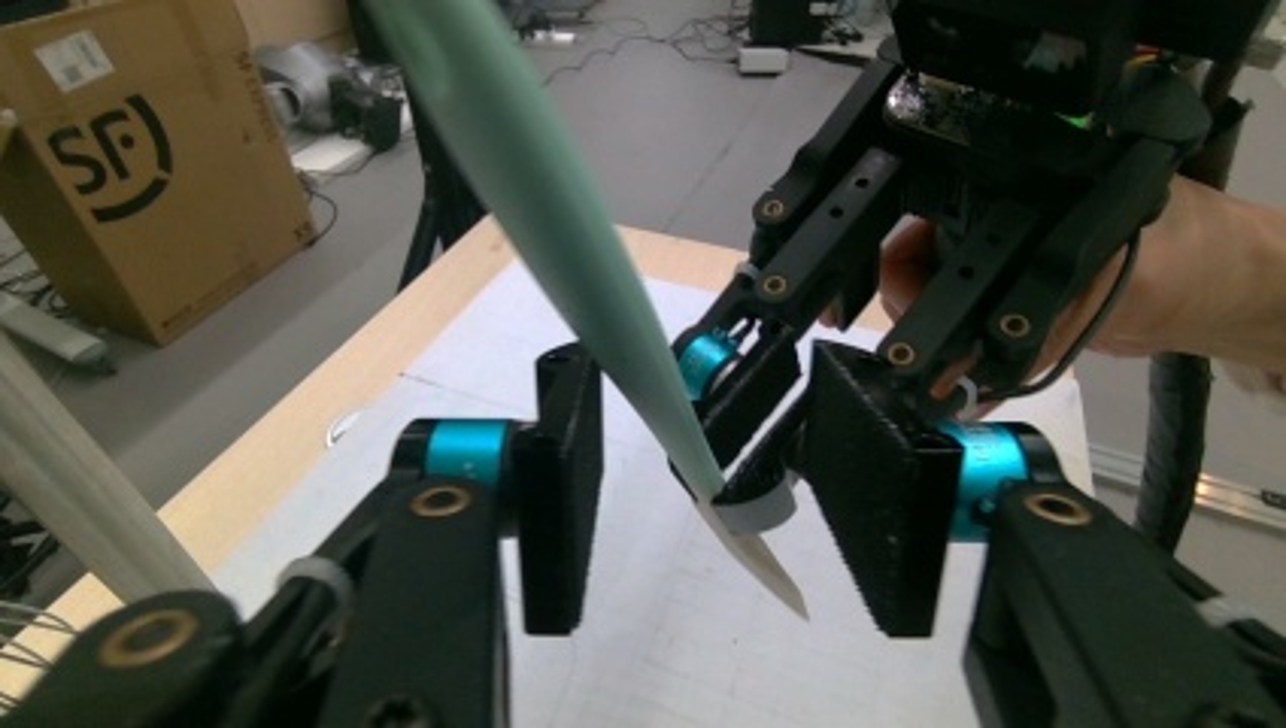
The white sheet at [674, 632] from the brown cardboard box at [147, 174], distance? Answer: 154.3 centimeters
